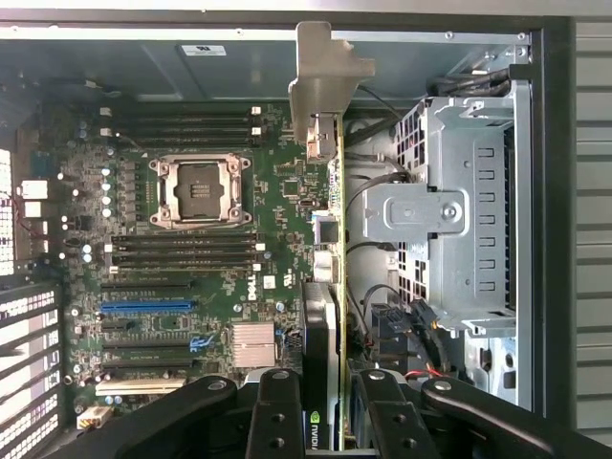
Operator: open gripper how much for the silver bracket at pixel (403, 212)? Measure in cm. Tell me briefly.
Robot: roughly 5.0cm
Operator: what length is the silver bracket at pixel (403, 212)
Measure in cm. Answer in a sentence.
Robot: It's about 8.4cm long.
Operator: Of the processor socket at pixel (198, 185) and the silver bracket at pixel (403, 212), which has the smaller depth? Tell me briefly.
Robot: The silver bracket, it seems.
